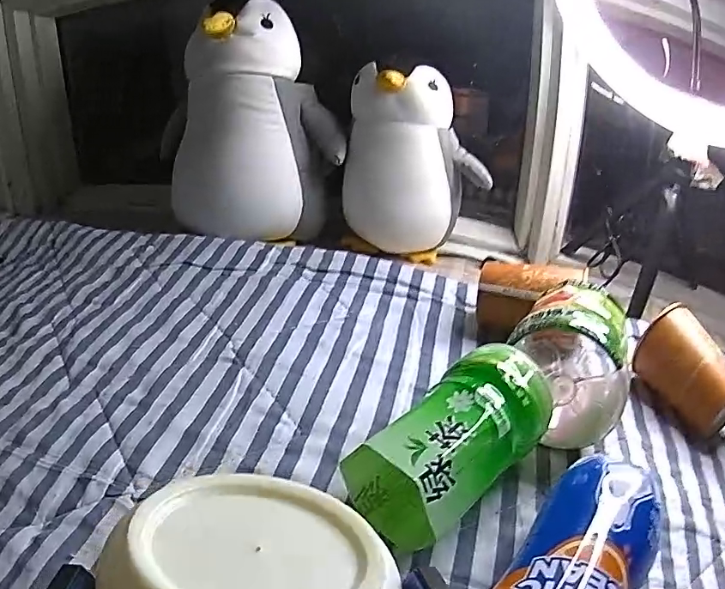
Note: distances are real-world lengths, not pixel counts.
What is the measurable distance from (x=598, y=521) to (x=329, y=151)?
0.452 m

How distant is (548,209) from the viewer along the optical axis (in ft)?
1.899

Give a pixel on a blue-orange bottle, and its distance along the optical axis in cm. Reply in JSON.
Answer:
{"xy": [573, 571], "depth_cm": 17.5}

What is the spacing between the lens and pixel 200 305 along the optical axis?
44.7 cm

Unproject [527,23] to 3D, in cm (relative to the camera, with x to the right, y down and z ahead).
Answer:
(20.0, -31.7, 53.2)

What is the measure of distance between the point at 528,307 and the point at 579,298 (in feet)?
0.214

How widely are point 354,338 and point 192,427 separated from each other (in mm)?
150

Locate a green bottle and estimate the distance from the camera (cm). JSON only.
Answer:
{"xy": [448, 461], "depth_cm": 23.1}

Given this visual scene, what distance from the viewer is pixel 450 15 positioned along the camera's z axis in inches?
21.69

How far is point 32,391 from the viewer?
1.072 feet

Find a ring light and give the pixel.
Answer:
(693, 7)

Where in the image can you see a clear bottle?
(580,369)

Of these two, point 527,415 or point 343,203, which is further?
point 343,203

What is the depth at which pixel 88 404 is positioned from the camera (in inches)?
12.61

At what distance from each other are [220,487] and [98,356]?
0.984 feet

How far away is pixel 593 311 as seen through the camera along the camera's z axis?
325mm

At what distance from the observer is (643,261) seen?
0.493 metres

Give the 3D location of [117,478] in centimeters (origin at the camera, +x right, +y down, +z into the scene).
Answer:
(-14.0, 10.3, 26.6)

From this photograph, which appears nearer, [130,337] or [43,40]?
[130,337]

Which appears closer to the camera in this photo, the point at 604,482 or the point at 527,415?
the point at 604,482

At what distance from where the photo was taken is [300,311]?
0.440 metres
